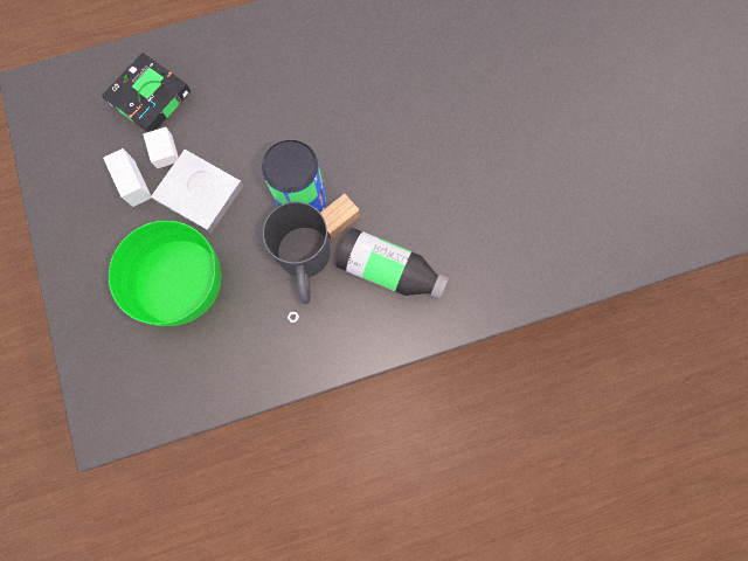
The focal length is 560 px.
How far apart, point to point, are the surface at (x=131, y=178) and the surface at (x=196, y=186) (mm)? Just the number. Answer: 82
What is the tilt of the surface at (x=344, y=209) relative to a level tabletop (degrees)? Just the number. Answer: 0
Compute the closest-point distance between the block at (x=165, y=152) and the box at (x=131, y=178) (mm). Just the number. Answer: 23
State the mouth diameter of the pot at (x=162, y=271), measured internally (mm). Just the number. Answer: 128
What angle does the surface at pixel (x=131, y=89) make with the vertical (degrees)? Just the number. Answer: 89
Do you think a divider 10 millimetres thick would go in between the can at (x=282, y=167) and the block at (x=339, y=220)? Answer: No
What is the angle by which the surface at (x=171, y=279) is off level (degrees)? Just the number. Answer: 0
